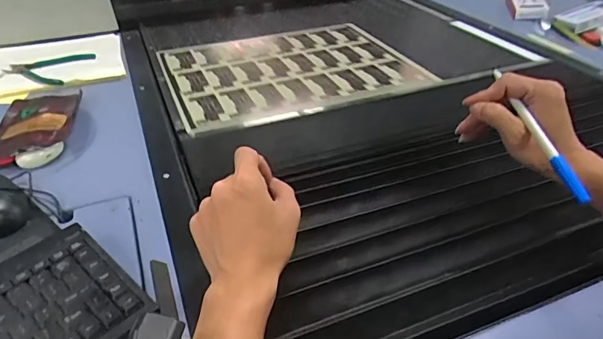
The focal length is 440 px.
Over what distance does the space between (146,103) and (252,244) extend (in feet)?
1.44

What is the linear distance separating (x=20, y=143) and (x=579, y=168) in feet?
2.23

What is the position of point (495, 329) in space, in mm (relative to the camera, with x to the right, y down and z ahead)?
(163, 135, 368)

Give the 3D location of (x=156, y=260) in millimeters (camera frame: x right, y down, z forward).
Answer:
(-144, 90, 433)

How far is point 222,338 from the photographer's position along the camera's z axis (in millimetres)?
294

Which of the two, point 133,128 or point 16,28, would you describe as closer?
point 133,128

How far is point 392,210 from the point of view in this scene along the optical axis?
0.50m

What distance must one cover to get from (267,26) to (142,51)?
30.6 cm

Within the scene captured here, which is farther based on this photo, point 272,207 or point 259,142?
point 259,142

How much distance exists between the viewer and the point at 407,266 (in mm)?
436

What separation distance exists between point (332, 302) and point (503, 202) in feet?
0.79

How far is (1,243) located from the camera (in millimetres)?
451

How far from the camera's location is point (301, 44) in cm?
89.3

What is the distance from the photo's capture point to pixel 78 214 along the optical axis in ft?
1.60

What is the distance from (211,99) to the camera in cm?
71.0

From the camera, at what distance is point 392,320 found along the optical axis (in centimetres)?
39.8

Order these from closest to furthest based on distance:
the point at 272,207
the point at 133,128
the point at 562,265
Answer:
the point at 272,207 < the point at 562,265 < the point at 133,128

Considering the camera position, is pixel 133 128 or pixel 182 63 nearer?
pixel 133 128

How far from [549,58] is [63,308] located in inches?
33.53

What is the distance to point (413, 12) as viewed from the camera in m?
1.09

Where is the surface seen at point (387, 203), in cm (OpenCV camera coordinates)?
(10.0, 3.9, 50.6)

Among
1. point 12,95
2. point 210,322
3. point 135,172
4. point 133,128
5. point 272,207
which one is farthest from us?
point 12,95

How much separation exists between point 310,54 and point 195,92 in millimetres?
253
